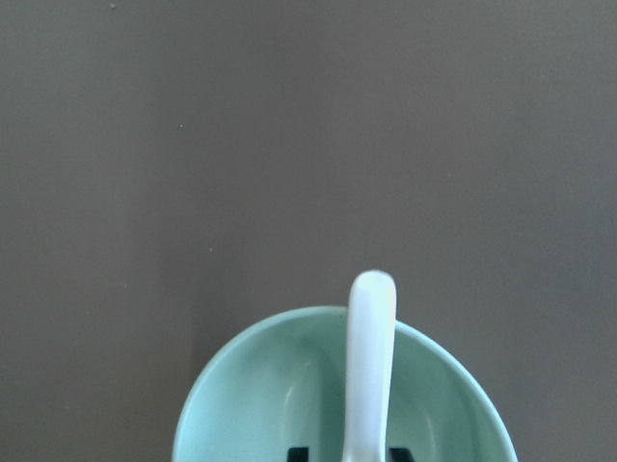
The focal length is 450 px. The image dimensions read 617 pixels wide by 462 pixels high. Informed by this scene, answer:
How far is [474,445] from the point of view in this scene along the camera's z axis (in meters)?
0.179

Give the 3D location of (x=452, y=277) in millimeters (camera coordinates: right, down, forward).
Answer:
(70, 24, 217)

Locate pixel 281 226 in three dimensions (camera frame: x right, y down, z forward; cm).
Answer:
(-1.5, -0.2, 24.1)

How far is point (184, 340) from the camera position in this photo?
0.250 m

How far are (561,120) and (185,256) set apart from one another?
0.675 feet

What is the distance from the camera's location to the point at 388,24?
235 mm

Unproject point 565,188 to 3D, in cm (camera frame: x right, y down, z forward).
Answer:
(11.9, -1.9, 20.8)

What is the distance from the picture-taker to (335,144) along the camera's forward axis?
23.7 centimetres

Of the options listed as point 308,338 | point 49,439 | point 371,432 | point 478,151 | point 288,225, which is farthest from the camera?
point 49,439

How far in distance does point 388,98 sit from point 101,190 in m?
0.178

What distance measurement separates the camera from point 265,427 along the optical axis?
0.216 metres

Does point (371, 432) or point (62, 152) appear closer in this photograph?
point (371, 432)

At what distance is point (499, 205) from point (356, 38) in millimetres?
115

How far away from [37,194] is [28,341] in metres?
0.092

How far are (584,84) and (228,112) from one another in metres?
0.182

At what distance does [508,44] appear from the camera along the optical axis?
0.719 ft

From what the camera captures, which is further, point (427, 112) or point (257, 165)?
point (257, 165)

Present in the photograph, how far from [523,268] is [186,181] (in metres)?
0.184

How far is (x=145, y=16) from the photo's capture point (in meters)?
0.273

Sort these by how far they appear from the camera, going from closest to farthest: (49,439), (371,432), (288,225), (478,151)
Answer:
(371,432) < (478,151) < (288,225) < (49,439)

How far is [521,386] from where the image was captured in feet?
0.677

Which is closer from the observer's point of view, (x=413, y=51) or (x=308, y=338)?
(x=308, y=338)

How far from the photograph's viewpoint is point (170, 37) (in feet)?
0.877
